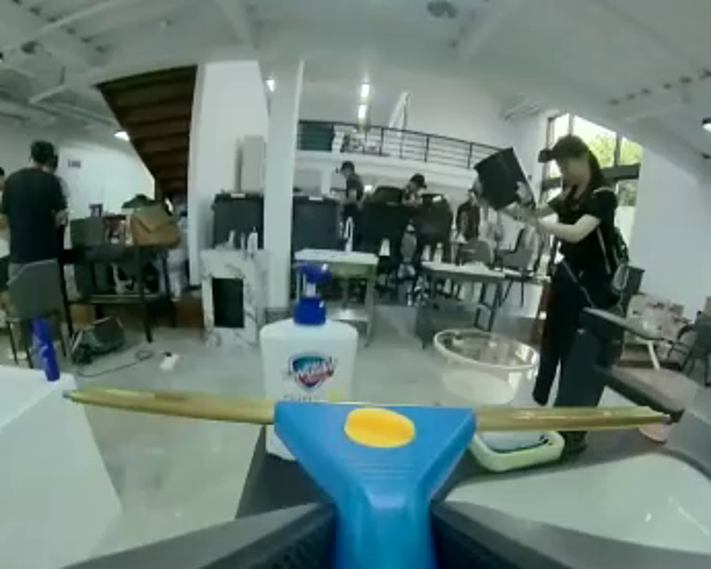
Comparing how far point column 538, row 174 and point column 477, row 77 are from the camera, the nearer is point column 477, row 77.
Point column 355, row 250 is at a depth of 11.9 feet.
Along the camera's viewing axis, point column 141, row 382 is 7.0 feet out.
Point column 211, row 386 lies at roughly 7.2 feet from the camera.
